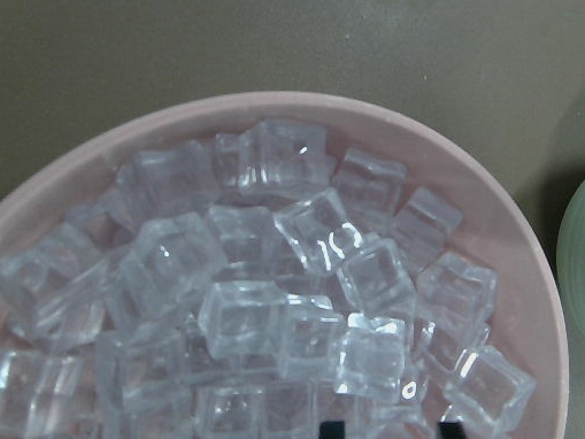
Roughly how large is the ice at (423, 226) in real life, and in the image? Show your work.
True span ≈ 2.5 cm
Edge pixels: (404, 253), (443, 199)
Span in the image = √((443 - 404)² + (253 - 199)²) = 67 px
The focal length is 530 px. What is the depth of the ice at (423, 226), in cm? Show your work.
Distance = focal length · true span / span in the image = 530 · 2.5 / 67 = 19.8 cm
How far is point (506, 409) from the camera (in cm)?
19.5
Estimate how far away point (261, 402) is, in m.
0.187
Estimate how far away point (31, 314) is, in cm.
15.2
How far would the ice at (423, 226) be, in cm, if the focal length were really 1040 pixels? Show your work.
Distance = focal length · true span / span in the image = 1040 · 2.5 / 67 = 38.8 cm
